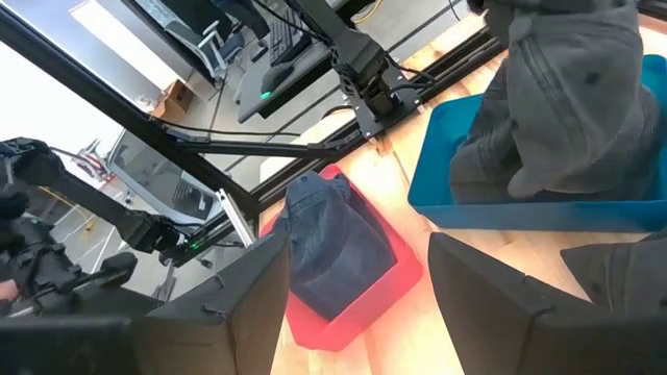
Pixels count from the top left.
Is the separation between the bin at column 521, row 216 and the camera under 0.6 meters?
yes
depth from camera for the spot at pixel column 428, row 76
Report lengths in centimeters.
64.9 centimeters
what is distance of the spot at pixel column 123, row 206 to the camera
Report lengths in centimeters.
73.6 centimeters
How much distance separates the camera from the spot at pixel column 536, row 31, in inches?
9.9 inches
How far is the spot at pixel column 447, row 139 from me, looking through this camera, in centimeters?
54.8 centimeters
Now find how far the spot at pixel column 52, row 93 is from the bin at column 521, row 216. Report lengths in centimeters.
473.9 centimeters
